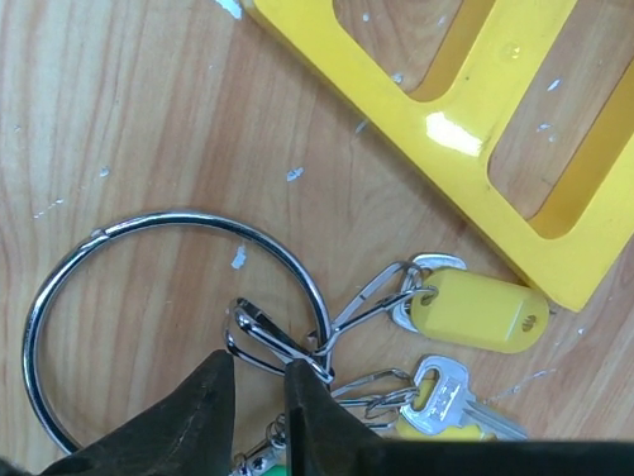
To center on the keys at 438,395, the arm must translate right.
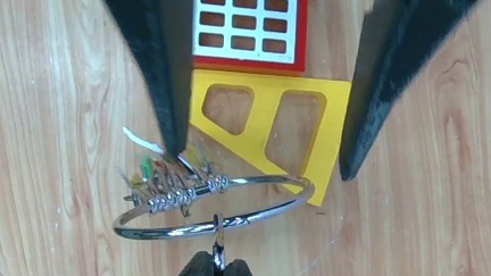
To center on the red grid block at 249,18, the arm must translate right.
